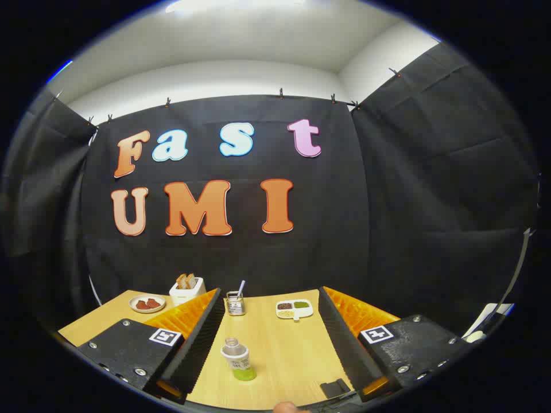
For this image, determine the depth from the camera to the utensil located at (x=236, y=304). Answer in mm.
678 mm
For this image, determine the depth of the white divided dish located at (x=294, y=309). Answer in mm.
682 mm
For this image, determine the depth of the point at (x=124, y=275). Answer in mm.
813 mm
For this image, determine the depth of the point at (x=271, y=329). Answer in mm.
549 mm
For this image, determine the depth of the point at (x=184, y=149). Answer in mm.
935 mm
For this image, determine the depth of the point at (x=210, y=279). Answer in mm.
856 mm
